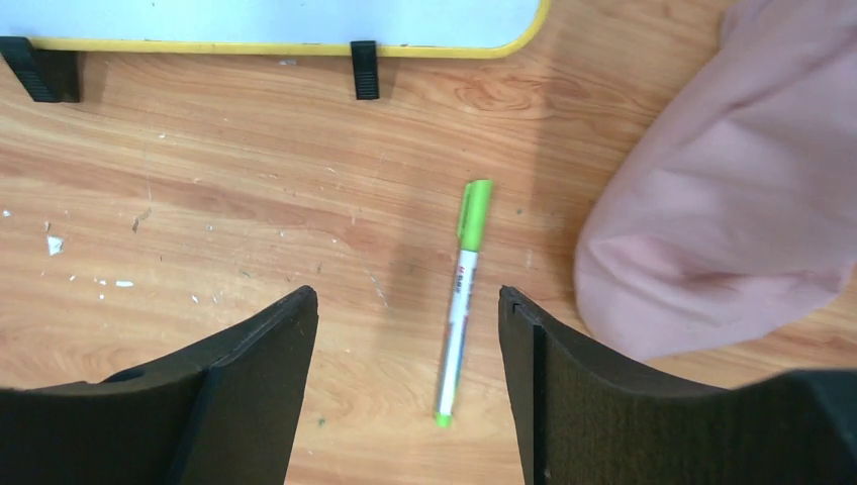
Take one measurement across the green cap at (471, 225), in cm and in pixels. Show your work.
Actual size ≈ 4.1 cm
Edge pixels: (467, 250), (479, 179)
Apparent size = sqrt((479 - 467)^2 + (250 - 179)^2) = 72 px
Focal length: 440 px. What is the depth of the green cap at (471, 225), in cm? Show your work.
Depth = focal length * actual size / apparent size = 440 * 4.1 / 72 = 25.1 cm
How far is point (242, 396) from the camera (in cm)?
8.6
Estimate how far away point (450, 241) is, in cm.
25.4
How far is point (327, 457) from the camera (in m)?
0.243
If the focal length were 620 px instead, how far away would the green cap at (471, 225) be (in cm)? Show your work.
Depth = focal length * actual size / apparent size = 620 * 4.1 / 72 = 35.3 cm
